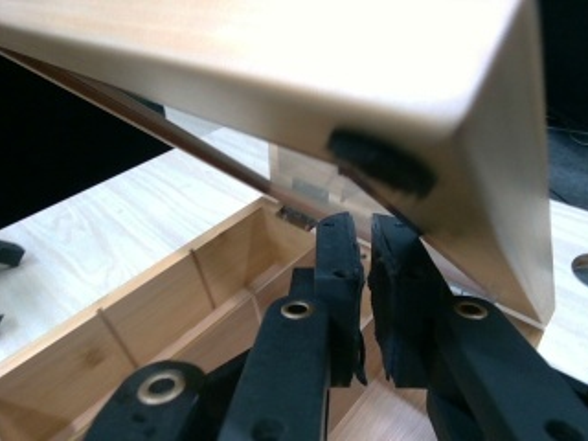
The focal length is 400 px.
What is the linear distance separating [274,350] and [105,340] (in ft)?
0.824

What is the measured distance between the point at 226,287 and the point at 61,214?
0.957 feet

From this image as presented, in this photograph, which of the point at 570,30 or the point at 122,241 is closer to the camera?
the point at 122,241

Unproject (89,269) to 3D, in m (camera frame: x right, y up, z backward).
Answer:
(-0.205, -0.049, -0.418)

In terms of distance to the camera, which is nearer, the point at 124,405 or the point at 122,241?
the point at 124,405

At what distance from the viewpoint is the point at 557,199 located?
4.671 feet

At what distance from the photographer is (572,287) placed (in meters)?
0.312

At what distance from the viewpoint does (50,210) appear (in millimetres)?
519

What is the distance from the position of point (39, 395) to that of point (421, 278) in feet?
0.886

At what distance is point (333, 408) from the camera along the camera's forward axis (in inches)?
9.78

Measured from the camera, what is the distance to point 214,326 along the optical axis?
24.1 cm

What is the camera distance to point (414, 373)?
0.079 meters

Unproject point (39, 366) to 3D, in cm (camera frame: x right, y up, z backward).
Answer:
(-14.9, -8.6, -24.6)

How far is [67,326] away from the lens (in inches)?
10.04

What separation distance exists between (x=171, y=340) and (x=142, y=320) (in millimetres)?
38

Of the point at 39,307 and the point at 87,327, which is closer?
the point at 87,327

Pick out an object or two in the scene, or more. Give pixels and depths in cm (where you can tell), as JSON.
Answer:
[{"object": "open box", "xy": [32, 377], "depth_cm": 24.5}, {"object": "tilted lid", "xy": [305, 63]}]

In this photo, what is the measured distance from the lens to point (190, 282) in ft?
1.007
